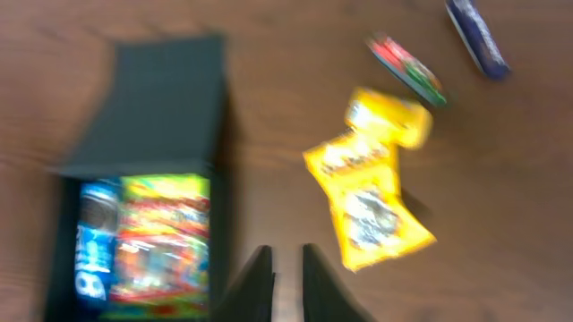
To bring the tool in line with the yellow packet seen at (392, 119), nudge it right.
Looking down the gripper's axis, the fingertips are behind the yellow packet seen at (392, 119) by 0.278 meters.
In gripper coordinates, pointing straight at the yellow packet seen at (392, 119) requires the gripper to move down.
